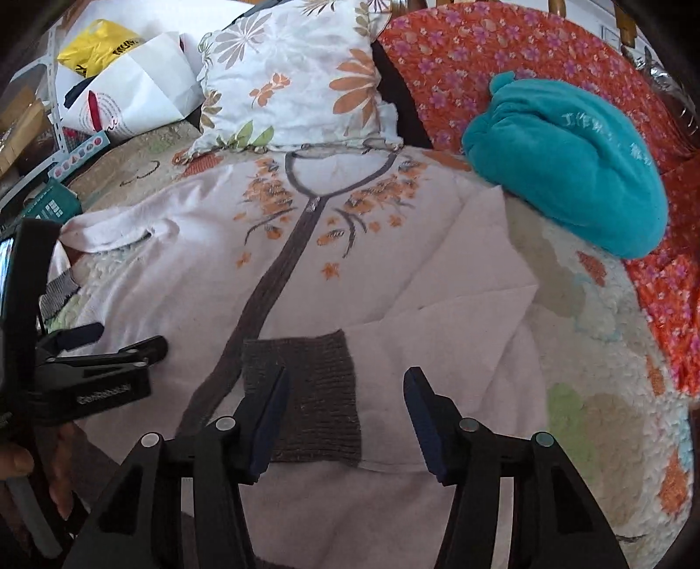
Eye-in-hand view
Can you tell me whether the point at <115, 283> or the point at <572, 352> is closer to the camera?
point at <572, 352>
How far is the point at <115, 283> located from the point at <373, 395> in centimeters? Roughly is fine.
39
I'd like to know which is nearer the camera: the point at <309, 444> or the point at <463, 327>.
point at <309, 444>
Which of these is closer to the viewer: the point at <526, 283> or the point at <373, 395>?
point at <373, 395>
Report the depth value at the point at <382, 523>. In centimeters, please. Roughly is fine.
12
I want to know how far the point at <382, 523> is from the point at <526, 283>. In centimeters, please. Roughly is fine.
24
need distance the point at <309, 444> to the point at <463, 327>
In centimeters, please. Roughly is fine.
15
